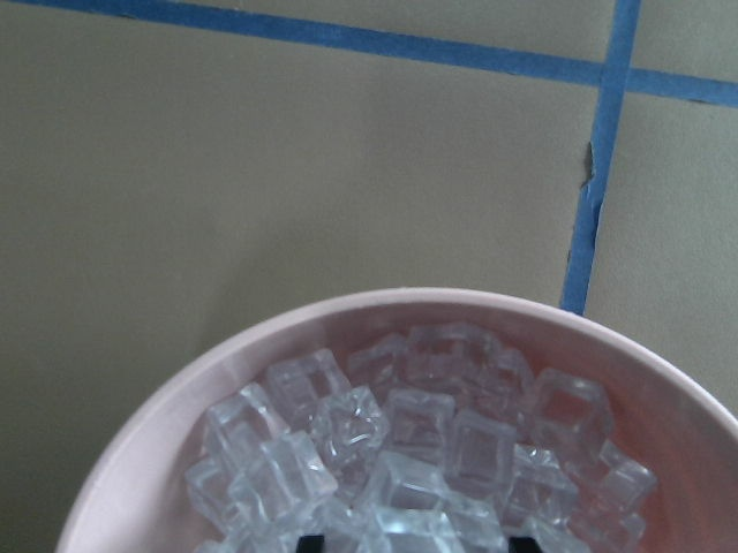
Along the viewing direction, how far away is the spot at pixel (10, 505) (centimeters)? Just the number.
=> 24.1
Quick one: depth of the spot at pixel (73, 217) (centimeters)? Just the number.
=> 23.8
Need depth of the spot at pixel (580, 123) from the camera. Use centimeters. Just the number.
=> 22.4
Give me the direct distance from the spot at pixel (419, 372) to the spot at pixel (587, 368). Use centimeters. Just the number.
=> 5.3
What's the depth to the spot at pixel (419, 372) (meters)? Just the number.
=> 0.181
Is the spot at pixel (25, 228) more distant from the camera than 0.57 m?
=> No.
